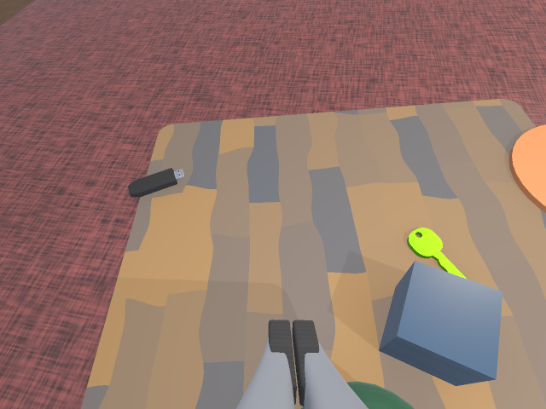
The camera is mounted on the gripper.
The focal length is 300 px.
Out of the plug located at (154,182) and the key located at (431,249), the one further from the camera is the plug.
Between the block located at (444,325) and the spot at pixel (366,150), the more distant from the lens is the spot at pixel (366,150).
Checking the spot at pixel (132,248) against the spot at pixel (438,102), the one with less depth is the spot at pixel (132,248).
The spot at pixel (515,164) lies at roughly 21.1 centimetres from the camera.
